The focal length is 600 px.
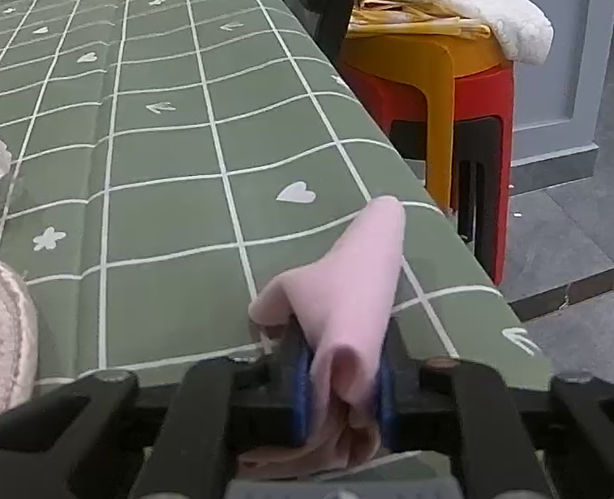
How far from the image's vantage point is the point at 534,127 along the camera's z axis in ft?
4.494

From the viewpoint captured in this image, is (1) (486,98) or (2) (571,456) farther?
(1) (486,98)

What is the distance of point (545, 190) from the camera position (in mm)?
1458

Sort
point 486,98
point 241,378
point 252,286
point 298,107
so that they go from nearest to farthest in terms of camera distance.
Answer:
point 241,378
point 252,286
point 298,107
point 486,98

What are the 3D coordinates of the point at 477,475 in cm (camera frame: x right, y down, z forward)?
(1.9, 2.6, 6.4)

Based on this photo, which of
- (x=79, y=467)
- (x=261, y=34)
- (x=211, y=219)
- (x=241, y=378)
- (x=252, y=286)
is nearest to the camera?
(x=79, y=467)

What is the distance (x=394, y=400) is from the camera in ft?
0.304

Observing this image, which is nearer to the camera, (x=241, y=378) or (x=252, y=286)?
(x=241, y=378)

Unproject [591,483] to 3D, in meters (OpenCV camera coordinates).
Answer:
(0.035, 0.030, 0.067)

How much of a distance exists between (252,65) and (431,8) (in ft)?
1.792

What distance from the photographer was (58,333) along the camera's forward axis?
0.609ft

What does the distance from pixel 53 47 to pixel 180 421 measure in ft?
1.264

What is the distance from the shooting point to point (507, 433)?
0.073 meters

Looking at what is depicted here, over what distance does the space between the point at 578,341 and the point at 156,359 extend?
1103 millimetres

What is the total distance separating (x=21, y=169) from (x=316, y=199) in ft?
0.471

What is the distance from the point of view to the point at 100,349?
180 mm

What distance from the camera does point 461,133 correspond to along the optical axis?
2.871ft

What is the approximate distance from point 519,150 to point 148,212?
4.367 ft

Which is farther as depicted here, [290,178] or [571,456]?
[290,178]

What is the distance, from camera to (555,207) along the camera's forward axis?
141.3 centimetres

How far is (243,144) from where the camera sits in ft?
0.869

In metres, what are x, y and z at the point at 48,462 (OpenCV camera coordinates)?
(-0.031, 0.026, 0.065)

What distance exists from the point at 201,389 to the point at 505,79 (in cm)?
86.6
